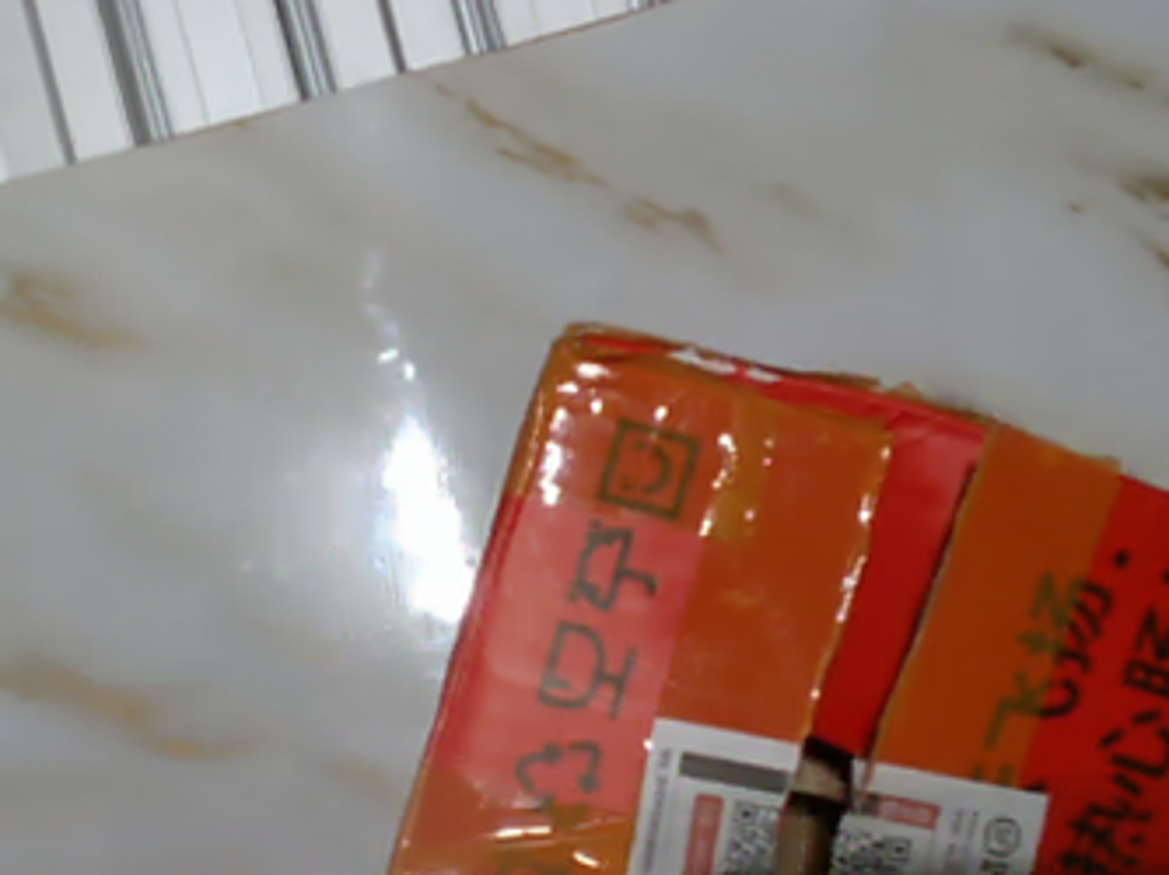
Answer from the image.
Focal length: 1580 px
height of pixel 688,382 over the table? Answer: 14.1 cm
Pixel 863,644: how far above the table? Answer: 13.7 cm
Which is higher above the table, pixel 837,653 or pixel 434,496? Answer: Pixel 837,653
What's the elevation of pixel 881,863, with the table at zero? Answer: 15.5 cm
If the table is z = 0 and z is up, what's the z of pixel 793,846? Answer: 13.8 cm
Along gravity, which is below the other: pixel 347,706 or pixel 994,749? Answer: Pixel 347,706
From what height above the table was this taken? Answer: 40.7 cm
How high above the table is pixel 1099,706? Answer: 15.0 cm
